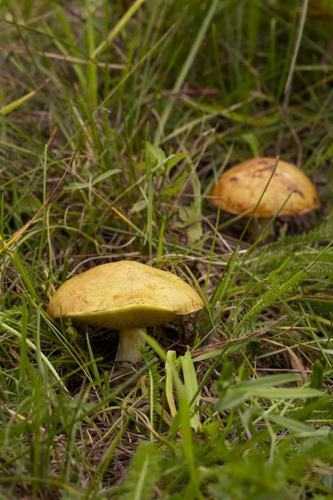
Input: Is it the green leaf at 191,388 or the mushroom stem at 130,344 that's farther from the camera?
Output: mushroom stem
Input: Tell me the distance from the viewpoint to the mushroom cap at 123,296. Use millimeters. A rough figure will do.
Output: 391
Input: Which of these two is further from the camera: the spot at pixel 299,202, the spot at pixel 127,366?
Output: spot at pixel 299,202
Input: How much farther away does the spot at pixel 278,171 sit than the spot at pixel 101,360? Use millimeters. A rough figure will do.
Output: 129
